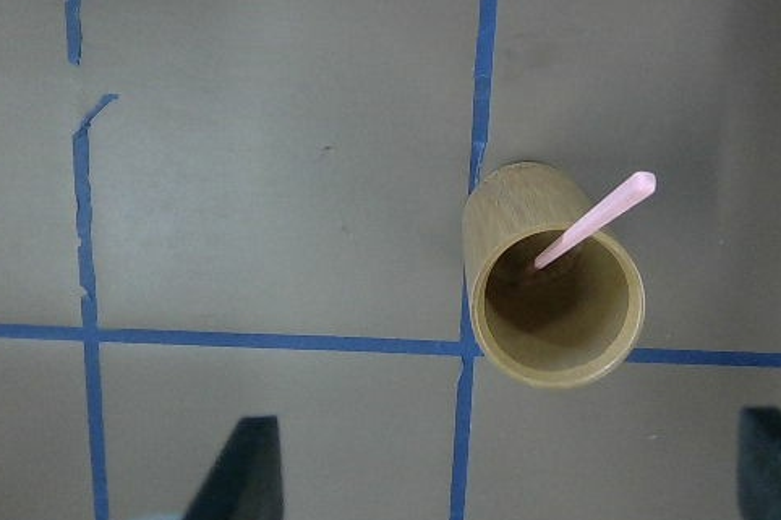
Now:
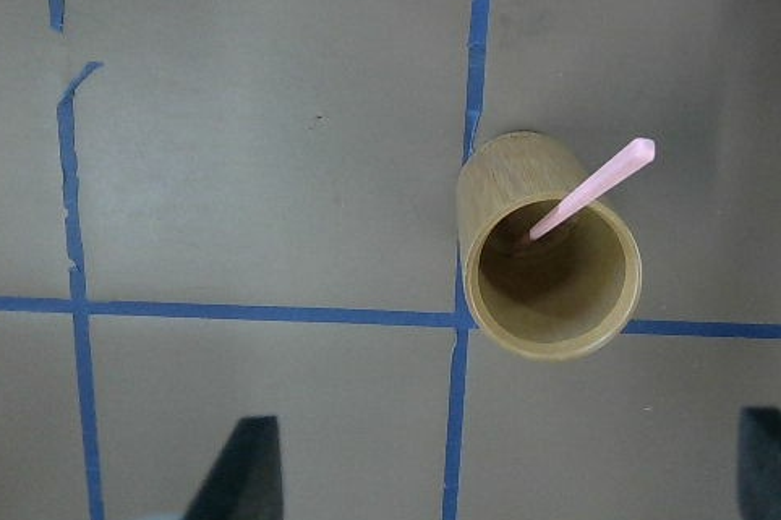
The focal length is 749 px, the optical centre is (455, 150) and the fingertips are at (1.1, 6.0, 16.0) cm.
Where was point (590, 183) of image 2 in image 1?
[593, 214]
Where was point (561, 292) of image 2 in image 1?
[565, 321]
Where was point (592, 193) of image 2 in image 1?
[595, 224]
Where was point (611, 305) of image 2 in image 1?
[615, 333]
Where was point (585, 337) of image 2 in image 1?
[590, 366]
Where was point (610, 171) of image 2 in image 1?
[612, 202]
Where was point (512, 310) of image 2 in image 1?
[518, 338]
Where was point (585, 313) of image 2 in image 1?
[589, 342]
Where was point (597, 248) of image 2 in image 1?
[600, 277]
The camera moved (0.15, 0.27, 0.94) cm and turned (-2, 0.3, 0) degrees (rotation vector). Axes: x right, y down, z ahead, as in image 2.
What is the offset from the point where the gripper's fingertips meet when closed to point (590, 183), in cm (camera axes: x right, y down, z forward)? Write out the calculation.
In image 1: (593, 214)
Lens distortion: small
Without the rotation = (593, 214) rotated by (2, -0.3, 0) degrees = (589, 188)
Disparity in y = 188 − 183 = 5 px, too small to triangulate
Depth ≈ 28.3 cm
Right of the camera = (x − centre x) × depth / focal length = (590 − 455) × 28.3 / 749 = 5.1 cm
Down from the camera = (y − centre y) × depth / focal length = (183 − 150) × 28.3 / 749 = 1.2 cm
From the fingertips = (right, down, depth) − fingertips = (5.1, 1.2, 28.3) − (1.1, 6.0, 16.0) = (4.0, -4.8, 12.3) cm
Is that point where the fingertips would close? no
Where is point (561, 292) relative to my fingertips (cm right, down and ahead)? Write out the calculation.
In image 1: (565, 321)
Lens distortion: small
Without the rotation = (565, 321) rotated by (2, -0.3, 0) degrees = (560, 294)
Disparity in y = 294 − 292 = 2 px, too small to triangulate
Depth ≈ 39.8 cm
Right of the camera = (x − centre x) × depth / focal length = (561 − 455) × 39.8 / 749 = 5.6 cm
Down from the camera = (y − centre y) × depth / focal length = (292 − 150) × 39.8 / 749 = 7.5 cm
From the fingertips = (right, down, depth) − fingertips = (5.6, 7.5, 39.8) − (1.1, 6.0, 16.0) = (4.5, 1.5, 23.8) cm
Is that point where the fingertips would close? no
